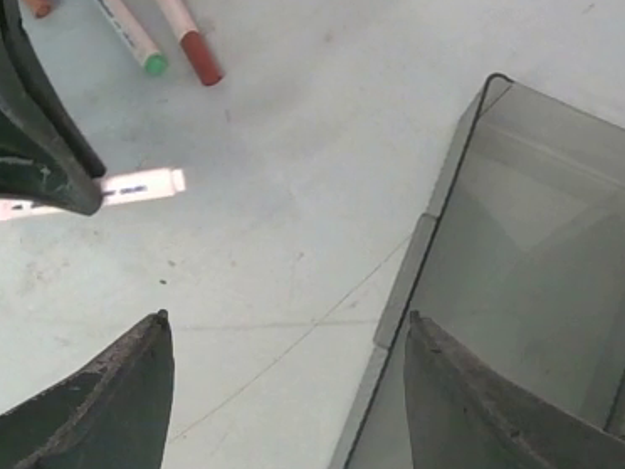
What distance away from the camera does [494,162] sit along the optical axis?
42.1cm

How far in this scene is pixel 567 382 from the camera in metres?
0.394

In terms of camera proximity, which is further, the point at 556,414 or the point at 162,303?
the point at 162,303

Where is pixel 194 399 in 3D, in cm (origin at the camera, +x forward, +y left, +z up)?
(37.1, 6.1, -8.5)

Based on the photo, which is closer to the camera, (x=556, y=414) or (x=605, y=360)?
(x=556, y=414)

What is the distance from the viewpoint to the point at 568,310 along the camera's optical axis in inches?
15.90

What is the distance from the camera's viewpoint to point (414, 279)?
39.9 cm

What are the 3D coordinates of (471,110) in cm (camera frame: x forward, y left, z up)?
(42.6, -9.2, 7.2)

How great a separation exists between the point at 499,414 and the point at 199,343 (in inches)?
11.74

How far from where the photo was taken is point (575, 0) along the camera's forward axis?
45.3 centimetres

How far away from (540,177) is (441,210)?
0.209ft

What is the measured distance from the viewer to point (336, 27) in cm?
43.0

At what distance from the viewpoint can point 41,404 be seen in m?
0.096

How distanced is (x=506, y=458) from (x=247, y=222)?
322 millimetres

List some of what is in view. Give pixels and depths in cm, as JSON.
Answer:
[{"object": "drawer", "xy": [535, 231], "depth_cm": 41.3}]

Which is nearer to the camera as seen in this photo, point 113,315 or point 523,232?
point 113,315

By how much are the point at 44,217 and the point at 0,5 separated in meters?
0.161

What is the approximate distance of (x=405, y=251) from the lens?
402 millimetres
